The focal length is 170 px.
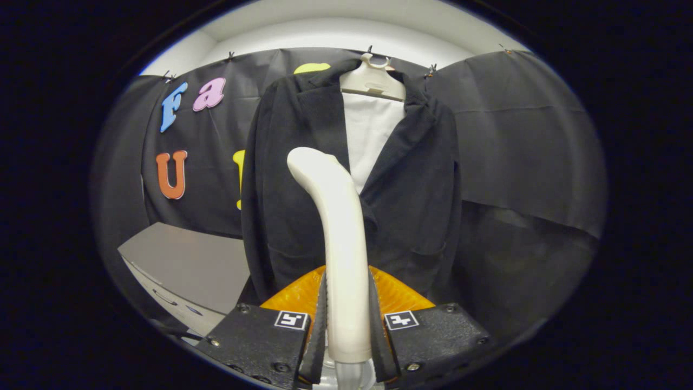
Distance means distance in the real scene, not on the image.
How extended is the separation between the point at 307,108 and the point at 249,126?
1.877 ft

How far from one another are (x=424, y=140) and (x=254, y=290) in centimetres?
49.2

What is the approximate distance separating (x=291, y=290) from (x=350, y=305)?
0.04m

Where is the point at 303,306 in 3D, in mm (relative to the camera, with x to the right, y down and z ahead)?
(-27, 69, 77)

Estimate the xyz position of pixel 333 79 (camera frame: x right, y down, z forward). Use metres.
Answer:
(-0.031, -0.232, 0.227)

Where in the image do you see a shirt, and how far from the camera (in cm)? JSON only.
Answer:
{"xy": [374, 135], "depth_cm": 26.4}

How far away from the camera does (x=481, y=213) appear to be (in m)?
0.46

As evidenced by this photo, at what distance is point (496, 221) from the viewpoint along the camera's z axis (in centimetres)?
40.1

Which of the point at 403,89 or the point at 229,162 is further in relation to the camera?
the point at 229,162

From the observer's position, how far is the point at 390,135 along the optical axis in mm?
259

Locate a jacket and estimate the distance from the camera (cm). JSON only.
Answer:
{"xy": [422, 189], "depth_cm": 28.5}

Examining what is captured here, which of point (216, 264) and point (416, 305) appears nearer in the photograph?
point (416, 305)

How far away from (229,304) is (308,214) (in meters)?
0.26

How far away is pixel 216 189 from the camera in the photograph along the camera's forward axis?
0.65 metres

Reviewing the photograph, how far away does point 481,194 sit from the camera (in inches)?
17.95

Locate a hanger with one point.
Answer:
[372, 80]

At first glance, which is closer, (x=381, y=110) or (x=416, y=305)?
(x=416, y=305)

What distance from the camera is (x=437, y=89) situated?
0.63 metres

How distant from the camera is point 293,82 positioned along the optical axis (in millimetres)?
225

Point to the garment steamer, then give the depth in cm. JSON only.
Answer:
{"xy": [338, 238], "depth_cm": 11.3}

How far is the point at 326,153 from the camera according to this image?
0.23 metres
